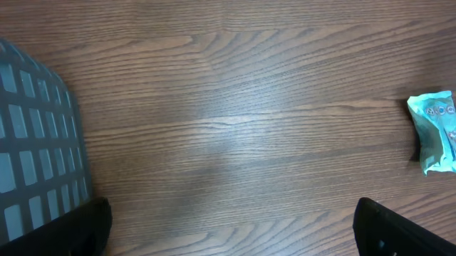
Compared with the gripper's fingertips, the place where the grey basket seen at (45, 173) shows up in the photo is higher.
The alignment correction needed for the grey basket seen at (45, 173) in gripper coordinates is 6.4in left and 2.1in down.
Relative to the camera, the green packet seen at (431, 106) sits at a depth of 13.9in.
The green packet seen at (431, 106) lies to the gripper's right.
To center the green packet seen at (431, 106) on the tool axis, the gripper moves 12.2in right and 2.0in down.
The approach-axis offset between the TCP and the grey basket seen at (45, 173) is 3.7in.
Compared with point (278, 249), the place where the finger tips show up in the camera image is higher.
